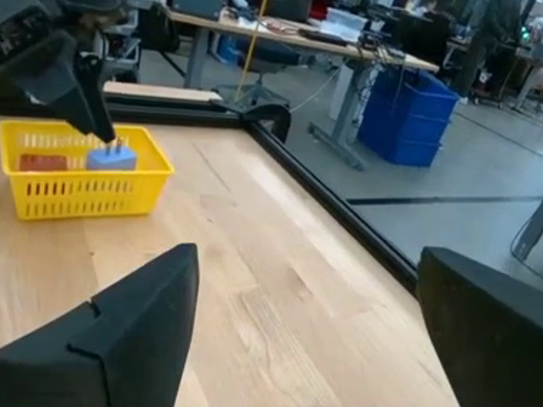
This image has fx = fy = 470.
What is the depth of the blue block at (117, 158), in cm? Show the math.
True size ~ 4.7 cm
Edges: (87, 158), (136, 158)
Apparent size = 136 - 87 = 49 px
Depth = focal length * true size / apparent size = 470 * 4.7 / 49 = 45.1 cm
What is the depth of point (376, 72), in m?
3.284
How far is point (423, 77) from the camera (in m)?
3.187
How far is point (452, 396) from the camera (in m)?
0.367
